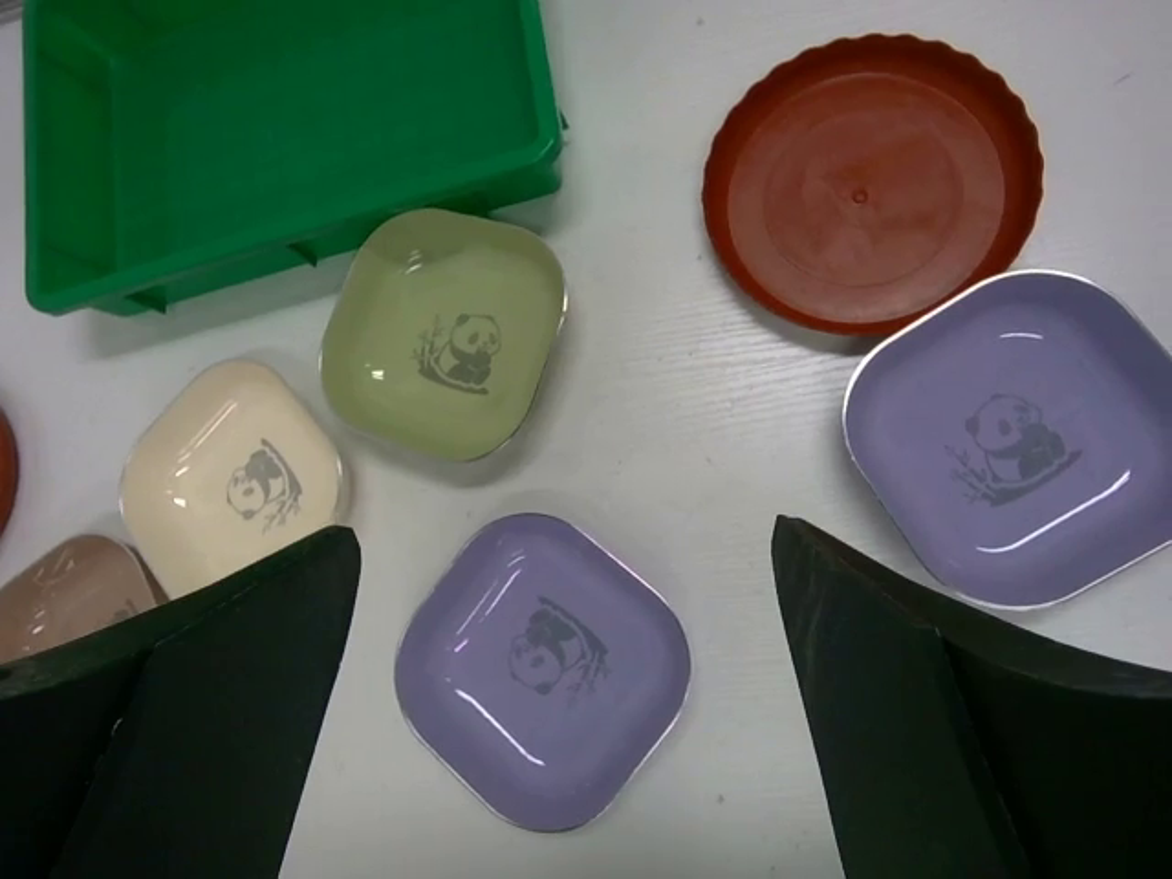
Can you tell how far the olive green panda plate at x=449, y=312 is from the camera in centimetres? Digits only.
Answer:
45.6
narrower than 17 cm, the olive green panda plate at x=449, y=312?
Answer:
Yes
Please give distance of the round red plate at x=872, y=174 from the olive green panda plate at x=449, y=312. Answer in centimetres. Digits only.
Answer:
26.2
